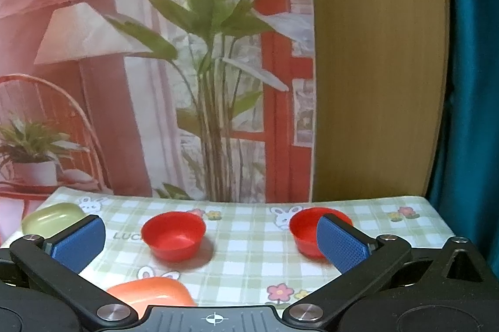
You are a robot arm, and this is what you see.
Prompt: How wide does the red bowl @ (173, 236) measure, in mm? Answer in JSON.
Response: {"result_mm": 111}

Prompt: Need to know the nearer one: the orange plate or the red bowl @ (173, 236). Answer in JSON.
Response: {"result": "orange plate"}

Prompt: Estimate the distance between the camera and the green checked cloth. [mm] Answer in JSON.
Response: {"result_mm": 552}

